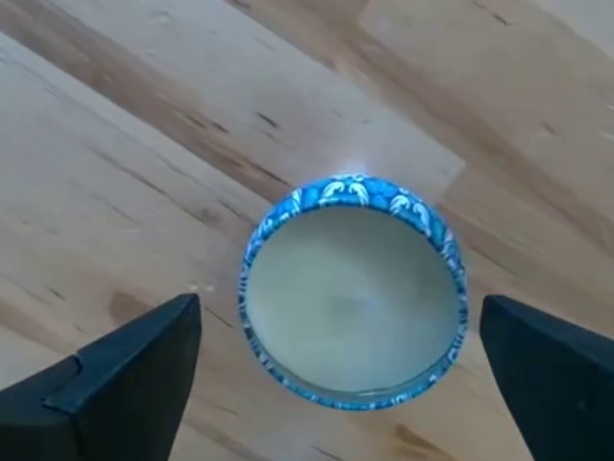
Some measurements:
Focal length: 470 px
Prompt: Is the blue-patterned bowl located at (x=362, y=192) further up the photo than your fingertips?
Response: yes

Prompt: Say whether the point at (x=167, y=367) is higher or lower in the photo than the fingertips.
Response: lower

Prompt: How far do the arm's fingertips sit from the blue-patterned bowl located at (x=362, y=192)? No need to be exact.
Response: roughly 3 centimetres

